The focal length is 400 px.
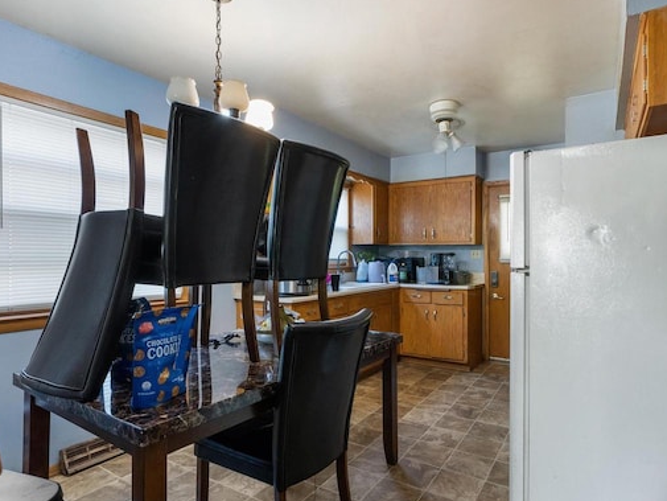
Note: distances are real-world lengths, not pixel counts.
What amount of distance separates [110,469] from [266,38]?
2636mm

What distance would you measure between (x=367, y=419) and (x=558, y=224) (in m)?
2.25

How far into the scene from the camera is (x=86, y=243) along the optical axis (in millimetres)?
1257

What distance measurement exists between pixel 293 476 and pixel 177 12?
7.21 feet

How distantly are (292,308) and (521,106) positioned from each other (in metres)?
2.48

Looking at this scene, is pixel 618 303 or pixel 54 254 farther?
pixel 54 254

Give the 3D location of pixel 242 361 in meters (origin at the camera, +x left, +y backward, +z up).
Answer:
(0.33, -1.53, -0.42)

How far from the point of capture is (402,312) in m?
4.51

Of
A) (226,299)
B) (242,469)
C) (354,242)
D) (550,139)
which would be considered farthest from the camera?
(354,242)

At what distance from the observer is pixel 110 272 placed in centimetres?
113

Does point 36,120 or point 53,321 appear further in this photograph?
point 36,120

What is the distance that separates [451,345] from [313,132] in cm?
261

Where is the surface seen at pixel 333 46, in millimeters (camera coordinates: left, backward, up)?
(-10, -2363, 1201)

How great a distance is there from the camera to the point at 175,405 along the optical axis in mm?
1106

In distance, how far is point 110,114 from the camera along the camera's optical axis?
2.62m

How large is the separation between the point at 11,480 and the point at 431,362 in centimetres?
397

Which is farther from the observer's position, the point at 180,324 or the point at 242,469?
the point at 242,469

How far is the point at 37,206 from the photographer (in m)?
2.38

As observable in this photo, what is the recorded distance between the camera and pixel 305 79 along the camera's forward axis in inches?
112

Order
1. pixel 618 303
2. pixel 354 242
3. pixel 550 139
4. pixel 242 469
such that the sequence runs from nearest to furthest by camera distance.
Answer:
1. pixel 618 303
2. pixel 242 469
3. pixel 550 139
4. pixel 354 242

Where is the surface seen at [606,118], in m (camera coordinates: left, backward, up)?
(-1.99, -2.72, 0.96)

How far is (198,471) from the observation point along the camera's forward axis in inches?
67.7

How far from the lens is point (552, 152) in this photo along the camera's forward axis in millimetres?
1214
